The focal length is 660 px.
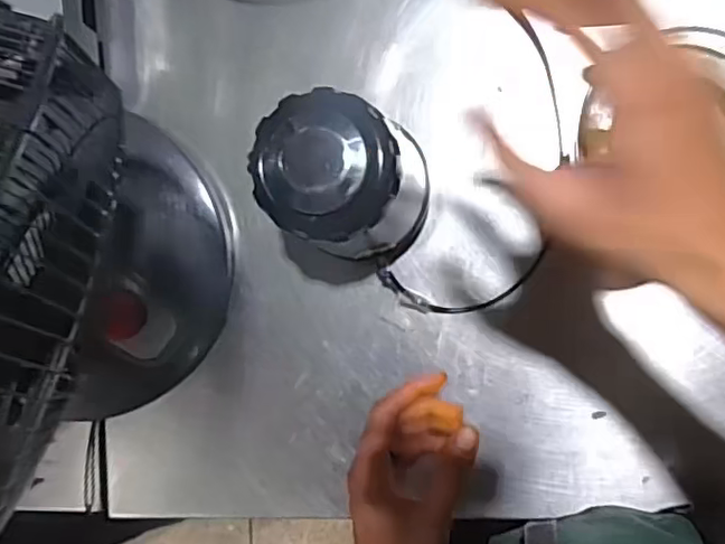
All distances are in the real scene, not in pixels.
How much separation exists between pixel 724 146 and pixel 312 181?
0.804 ft

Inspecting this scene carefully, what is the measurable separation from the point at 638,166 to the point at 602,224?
2.8 centimetres

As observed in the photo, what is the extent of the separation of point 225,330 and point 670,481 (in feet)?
1.295

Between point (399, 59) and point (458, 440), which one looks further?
point (399, 59)

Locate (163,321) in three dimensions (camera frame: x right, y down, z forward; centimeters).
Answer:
(-16.6, 4.3, 58.0)

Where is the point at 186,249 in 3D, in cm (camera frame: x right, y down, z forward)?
(-14.6, -1.9, 57.5)

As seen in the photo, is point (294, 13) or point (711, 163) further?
point (294, 13)

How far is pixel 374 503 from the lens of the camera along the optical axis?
1.313 ft

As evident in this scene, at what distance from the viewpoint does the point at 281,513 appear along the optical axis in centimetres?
57.6

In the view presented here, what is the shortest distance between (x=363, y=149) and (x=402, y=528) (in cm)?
23.3

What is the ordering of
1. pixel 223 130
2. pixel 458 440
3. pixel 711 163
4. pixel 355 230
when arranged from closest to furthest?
pixel 711 163, pixel 458 440, pixel 355 230, pixel 223 130

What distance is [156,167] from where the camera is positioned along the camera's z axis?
1.871 feet

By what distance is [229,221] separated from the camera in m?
0.583

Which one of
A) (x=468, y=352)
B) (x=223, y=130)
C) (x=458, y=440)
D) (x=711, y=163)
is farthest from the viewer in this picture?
(x=223, y=130)

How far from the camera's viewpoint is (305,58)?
57.6 cm

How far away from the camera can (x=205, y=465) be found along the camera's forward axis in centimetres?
60.2

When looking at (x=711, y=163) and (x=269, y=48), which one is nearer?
(x=711, y=163)

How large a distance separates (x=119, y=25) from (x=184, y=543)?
1258 millimetres

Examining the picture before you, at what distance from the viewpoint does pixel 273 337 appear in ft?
1.901

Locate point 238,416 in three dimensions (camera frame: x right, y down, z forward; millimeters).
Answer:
(-107, 128, 590)

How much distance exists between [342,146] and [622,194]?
0.647ft

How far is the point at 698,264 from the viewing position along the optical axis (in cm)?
25.6

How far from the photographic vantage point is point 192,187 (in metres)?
0.577
